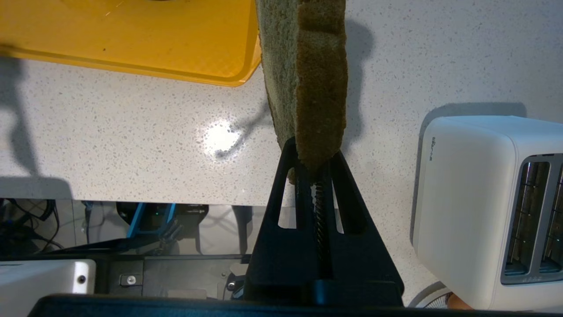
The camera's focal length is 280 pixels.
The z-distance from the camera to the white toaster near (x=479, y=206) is 31.2 centimetres.
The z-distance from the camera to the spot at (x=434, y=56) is 40.7 centimetres.
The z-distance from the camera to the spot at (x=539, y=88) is 43.4 centimetres.
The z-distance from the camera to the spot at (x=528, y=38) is 41.6 centimetres.
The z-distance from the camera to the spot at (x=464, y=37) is 40.6 centimetres.
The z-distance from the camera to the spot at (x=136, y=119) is 38.7 centimetres.
